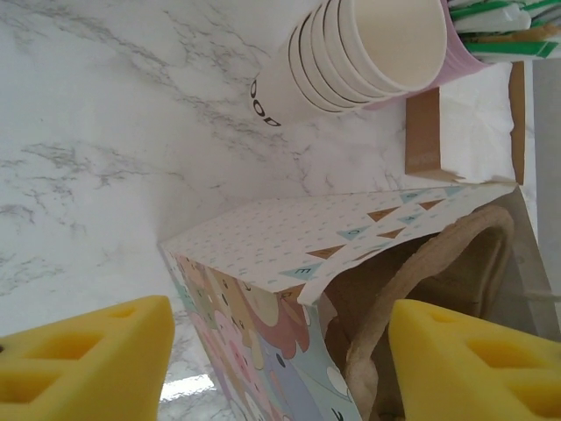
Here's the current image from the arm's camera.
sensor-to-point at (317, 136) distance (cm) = 42.0
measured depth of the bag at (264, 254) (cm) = 16.2
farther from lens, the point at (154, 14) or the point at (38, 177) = point at (154, 14)
